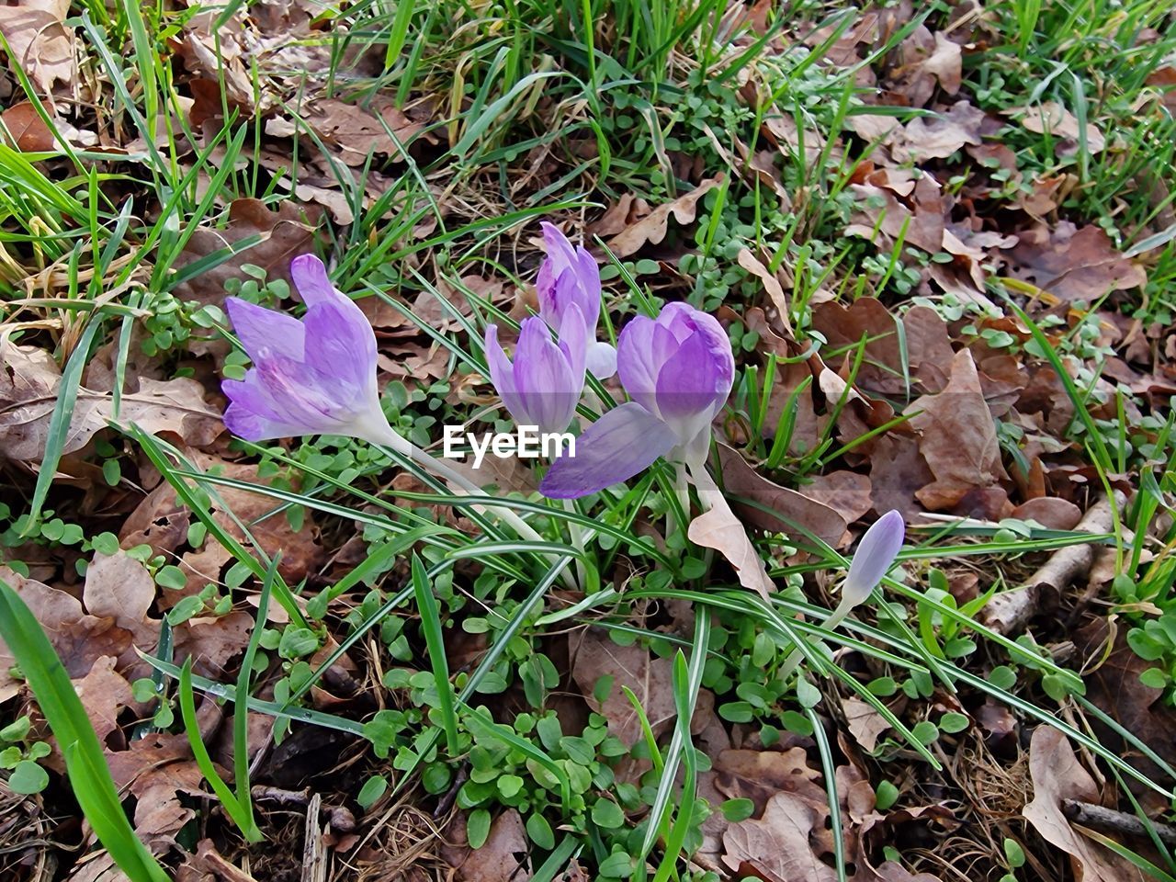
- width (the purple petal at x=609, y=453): 15 mm
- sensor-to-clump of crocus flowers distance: 260 mm
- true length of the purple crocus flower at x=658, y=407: 54 mm
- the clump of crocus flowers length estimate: 167 mm
